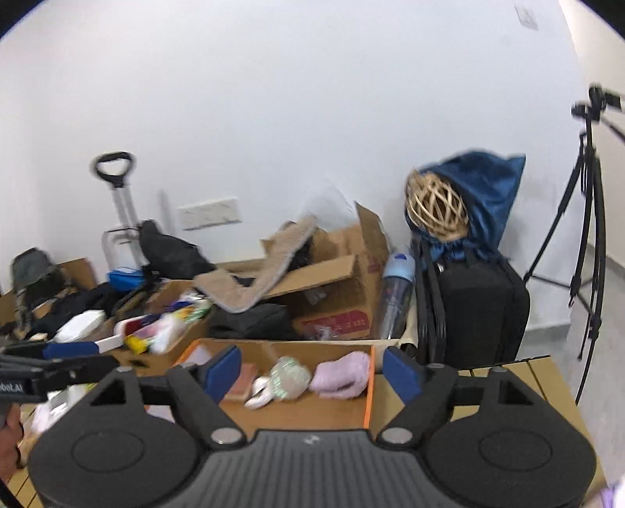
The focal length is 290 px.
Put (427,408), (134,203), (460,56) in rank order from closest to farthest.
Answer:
(427,408), (460,56), (134,203)

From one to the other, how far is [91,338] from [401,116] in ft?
3.444

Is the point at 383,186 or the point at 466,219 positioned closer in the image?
the point at 466,219

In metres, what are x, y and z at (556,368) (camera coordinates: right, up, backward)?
(0.428, -0.152, -0.361)

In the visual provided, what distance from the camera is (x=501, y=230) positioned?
66.9 centimetres

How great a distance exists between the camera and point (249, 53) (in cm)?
72.9

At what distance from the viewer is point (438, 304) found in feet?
1.538

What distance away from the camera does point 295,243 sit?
687mm

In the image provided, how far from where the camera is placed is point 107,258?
117.4 centimetres

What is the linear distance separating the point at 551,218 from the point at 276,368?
3.487 feet

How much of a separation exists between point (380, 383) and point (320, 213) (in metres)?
0.593

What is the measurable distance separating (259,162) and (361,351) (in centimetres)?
73.4

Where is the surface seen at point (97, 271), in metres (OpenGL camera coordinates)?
(-1.142, 0.059, -1.229)

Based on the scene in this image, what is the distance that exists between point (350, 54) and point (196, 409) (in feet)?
3.227

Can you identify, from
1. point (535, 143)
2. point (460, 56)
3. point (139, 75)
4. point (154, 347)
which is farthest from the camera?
point (139, 75)

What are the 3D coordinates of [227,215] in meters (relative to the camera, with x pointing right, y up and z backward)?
(-0.314, 0.243, -1.010)

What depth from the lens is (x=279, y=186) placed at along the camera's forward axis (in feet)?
3.059

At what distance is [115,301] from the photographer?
0.946 metres

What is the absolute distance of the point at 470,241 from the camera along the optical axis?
2.292ft

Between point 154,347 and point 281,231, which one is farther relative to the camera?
point 281,231

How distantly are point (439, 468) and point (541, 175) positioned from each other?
1114mm

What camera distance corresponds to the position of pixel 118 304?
719 mm

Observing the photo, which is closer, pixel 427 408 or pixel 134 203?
pixel 427 408
